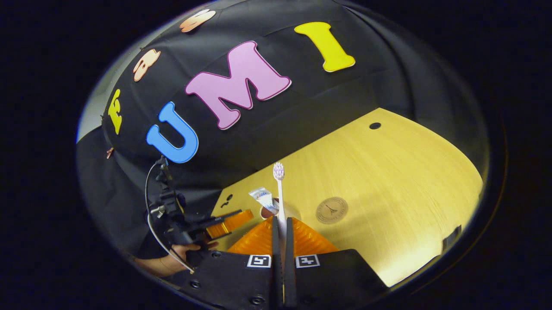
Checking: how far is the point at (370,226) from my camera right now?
224 mm

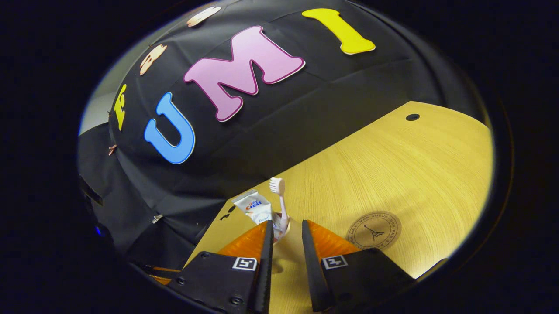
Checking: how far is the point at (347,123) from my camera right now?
475 mm

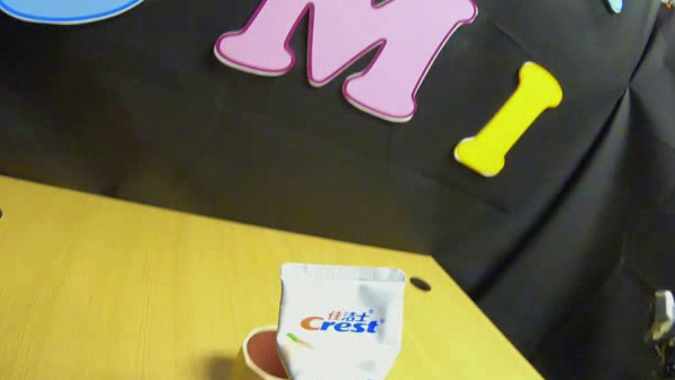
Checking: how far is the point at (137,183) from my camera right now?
557 mm

